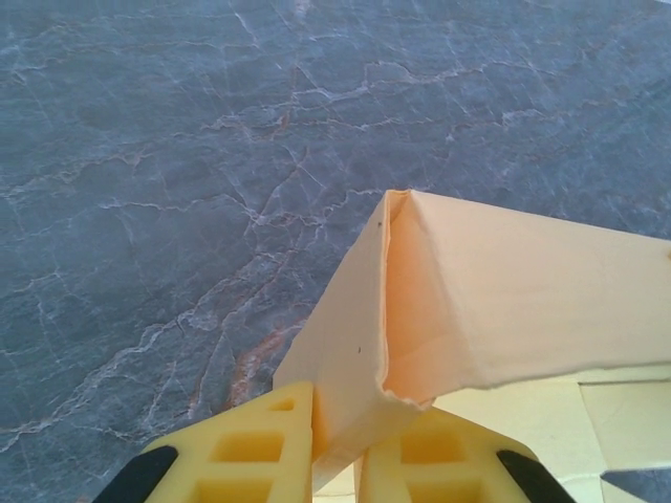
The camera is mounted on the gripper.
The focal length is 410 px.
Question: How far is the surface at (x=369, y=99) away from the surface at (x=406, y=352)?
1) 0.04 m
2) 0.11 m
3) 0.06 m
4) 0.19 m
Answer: 4

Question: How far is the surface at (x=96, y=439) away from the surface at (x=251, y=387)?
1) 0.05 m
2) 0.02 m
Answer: 1

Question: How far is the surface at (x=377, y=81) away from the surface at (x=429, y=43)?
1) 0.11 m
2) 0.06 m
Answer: 2

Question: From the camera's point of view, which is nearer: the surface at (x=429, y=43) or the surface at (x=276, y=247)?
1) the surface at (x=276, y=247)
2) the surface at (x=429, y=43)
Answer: 1

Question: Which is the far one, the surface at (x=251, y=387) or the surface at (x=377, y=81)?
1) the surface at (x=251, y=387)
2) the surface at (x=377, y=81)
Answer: 2

